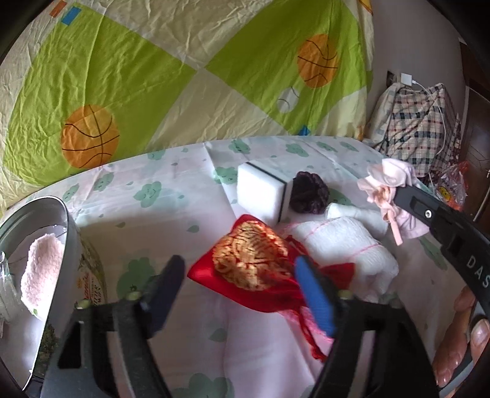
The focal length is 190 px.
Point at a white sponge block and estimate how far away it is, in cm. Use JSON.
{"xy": [264, 189], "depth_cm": 18.4}
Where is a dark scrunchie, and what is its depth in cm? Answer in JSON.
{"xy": [310, 192], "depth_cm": 21.5}
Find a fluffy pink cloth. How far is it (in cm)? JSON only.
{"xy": [393, 173], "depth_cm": 10.8}
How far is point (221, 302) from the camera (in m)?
0.139
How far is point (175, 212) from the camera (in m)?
0.225
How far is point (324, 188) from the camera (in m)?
0.226
